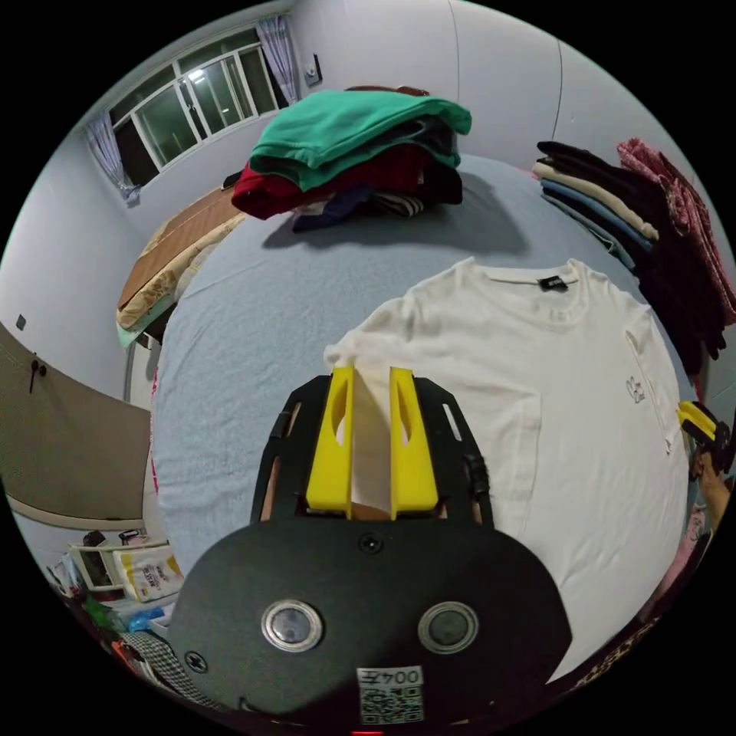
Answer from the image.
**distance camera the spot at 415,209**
0.30m

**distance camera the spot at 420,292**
0.24m

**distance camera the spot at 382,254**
0.29m

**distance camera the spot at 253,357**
0.24m

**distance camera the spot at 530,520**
0.14m

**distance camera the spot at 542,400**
0.19m

